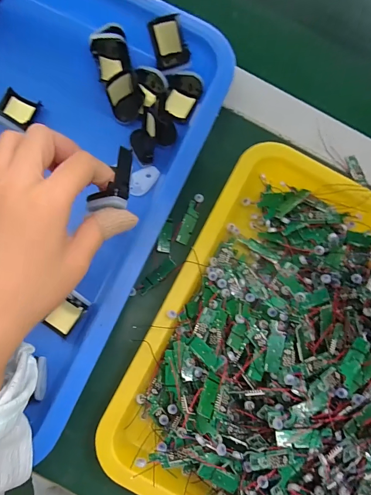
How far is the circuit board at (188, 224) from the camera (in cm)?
31.7
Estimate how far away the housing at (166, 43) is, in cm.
31.3
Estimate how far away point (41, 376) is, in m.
0.275
